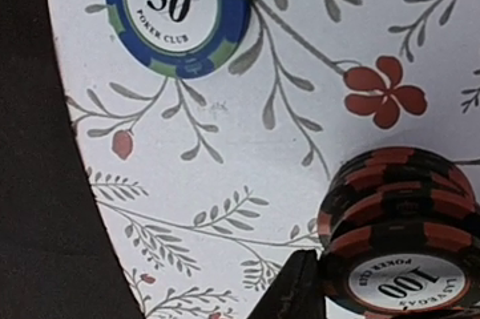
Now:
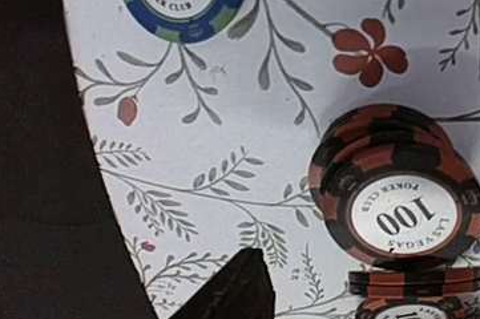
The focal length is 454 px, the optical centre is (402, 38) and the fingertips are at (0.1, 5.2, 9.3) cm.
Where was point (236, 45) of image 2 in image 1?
[237, 82]
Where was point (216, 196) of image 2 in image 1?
[218, 233]
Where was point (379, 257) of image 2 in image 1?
[392, 314]
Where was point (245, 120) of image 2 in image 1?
[248, 159]
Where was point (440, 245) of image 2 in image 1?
[455, 298]
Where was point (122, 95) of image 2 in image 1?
[117, 127]
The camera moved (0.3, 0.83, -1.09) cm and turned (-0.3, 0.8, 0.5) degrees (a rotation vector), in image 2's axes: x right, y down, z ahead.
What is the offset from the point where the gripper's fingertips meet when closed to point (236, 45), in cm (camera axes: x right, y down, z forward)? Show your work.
In image 1: (237, 82)
Lens distortion: small
With the camera's turn undone = (237, 82) rotated by (0.3, -0.8, -0.5) degrees = (230, 81)
Parallax in y = 81 - 45 = 36 px
Pixels from centre = 81 - 38 = 43 px
Depth = (focal length · move down - pixels from centre · move ahead) / parallax = (454 · 0.83 - 43 · (-1.09)) / 36 = (376.82 - (-46.87)) / 36 = 423.69 / 36 = 11.8 cm
Right of the camera ≈ -4.5 cm
Down from the camera ≈ 0.2 cm
From the fingertips = (right, down, depth) - fingertips = (-4.5, 0.2, 11.8) - (0.1, 5.2, 9.3) = (-4.6, -5.0, 2.5) cm
Between the fingers? no
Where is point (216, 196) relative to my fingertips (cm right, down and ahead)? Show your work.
In image 1: (218, 233)
Lens distortion: too large to triangulate
Depth ≈ 13.1 cm
Right of the camera ≈ -6.0 cm
Down from the camera ≈ 5.1 cm
From the fingertips = (right, down, depth) - fingertips = (-6.0, 5.1, 13.1) - (0.1, 5.2, 9.3) = (-6.1, -0.1, 3.8) cm
Between the fingers? no
